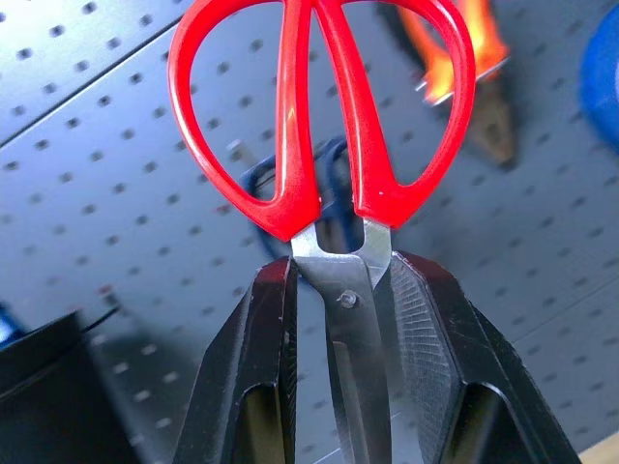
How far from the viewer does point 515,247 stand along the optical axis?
26.7cm

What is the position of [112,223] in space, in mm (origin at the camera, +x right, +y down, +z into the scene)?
(-143, -7, 276)

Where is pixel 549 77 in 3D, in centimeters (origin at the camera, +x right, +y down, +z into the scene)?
(15.7, -10.2, 24.3)

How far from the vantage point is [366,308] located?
9.7cm

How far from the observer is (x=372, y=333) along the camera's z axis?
0.10m

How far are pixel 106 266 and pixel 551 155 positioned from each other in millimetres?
323

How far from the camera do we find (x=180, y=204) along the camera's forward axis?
0.897 feet

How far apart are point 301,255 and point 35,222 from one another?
268mm

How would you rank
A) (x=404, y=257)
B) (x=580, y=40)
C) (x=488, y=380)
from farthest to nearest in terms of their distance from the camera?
(x=580, y=40)
(x=404, y=257)
(x=488, y=380)

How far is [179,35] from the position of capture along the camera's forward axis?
9.9 cm

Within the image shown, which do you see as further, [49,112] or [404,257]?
[49,112]

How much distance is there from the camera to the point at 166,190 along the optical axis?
0.27 m

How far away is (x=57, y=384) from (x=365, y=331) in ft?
0.64

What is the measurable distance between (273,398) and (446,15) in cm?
10.4

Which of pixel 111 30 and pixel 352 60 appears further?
pixel 111 30

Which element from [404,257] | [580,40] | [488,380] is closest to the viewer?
[488,380]

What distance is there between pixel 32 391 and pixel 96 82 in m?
0.20

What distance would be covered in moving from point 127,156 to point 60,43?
8.7 centimetres

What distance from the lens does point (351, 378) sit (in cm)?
9.8

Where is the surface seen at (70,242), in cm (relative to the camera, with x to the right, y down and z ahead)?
(-17.5, 0.6, 27.8)

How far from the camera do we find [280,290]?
81mm

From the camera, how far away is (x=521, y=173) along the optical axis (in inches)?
10.03
